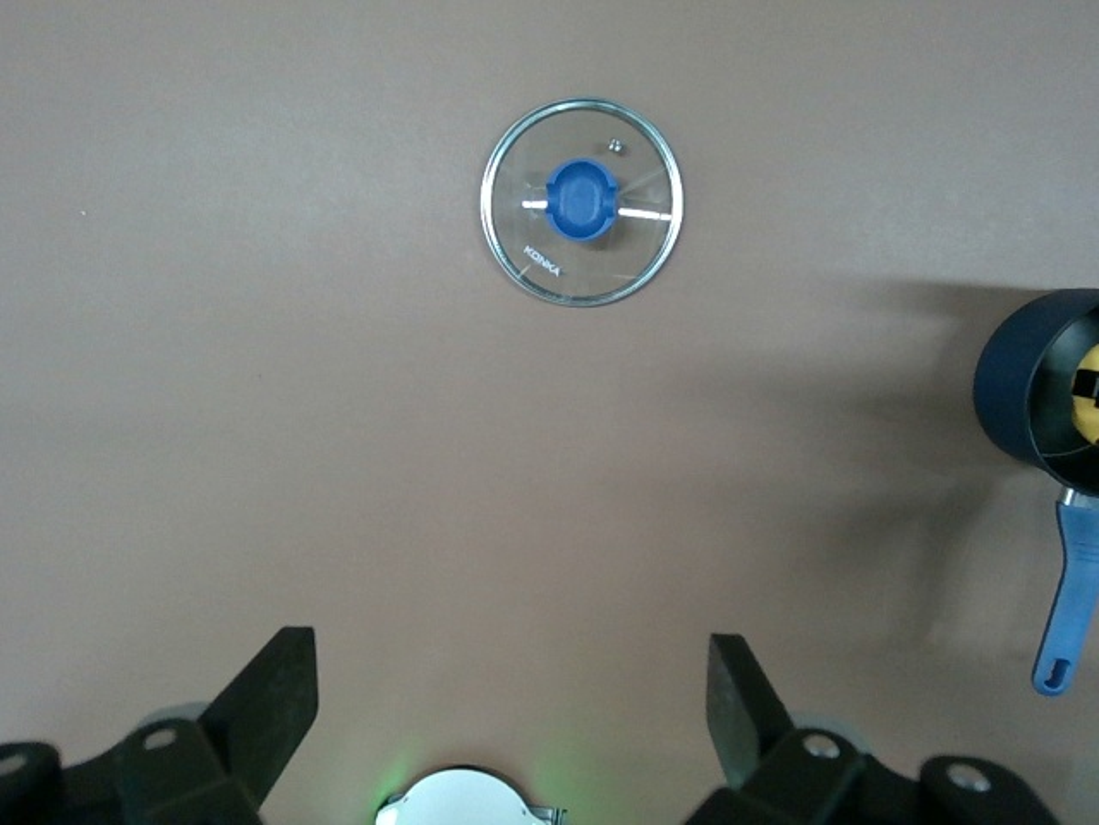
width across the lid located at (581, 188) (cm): 17.3
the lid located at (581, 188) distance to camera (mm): 520
